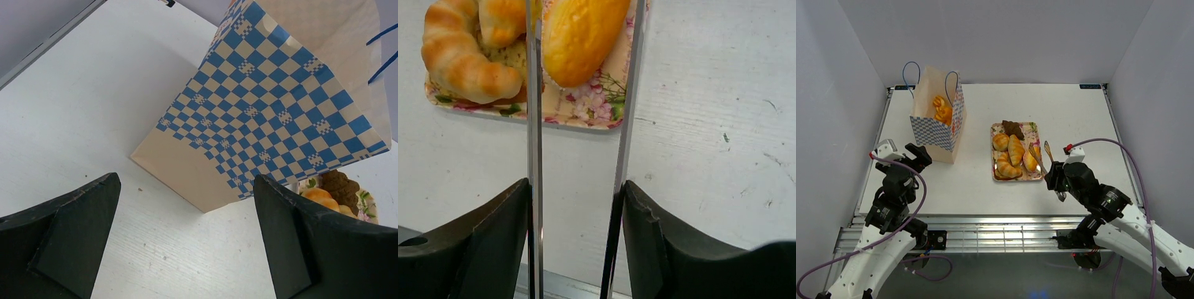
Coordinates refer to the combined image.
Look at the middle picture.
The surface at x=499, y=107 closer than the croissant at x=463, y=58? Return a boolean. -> false
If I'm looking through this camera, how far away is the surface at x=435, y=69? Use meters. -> 0.254 m
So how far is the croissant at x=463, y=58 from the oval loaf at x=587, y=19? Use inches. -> 4.2 in
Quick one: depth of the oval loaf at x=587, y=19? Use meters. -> 0.237 m
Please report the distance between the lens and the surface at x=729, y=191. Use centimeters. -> 26.2 cm
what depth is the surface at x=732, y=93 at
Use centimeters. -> 26.7 cm
